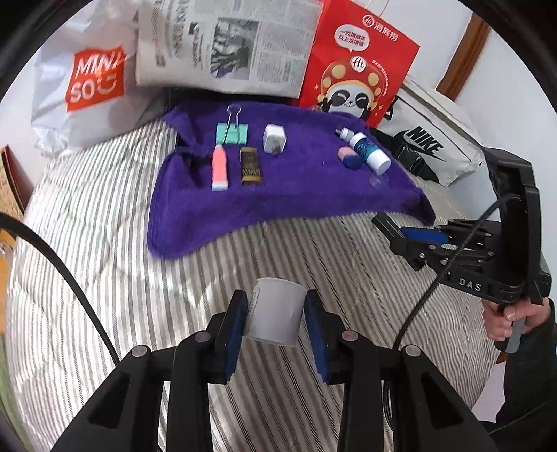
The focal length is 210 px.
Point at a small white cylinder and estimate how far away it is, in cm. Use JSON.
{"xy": [274, 314], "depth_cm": 9.9}
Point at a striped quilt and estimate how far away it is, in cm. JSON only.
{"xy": [104, 243], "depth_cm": 15.4}
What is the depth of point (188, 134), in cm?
21.1
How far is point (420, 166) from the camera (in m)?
0.368
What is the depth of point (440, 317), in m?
0.194
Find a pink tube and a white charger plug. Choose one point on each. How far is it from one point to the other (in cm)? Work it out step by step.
Pink tube: pixel (220, 169), depth ≈ 21.4 cm
White charger plug: pixel (274, 138), depth ≈ 25.4 cm
Gap in the image plane ≈ 8.1 cm
Depth gap = 25.4 - 21.4 = 4.0 cm
Distance = √(gap in the image plane² + depth gap²) = √(8.1² + 4.0²) = 9.0 cm
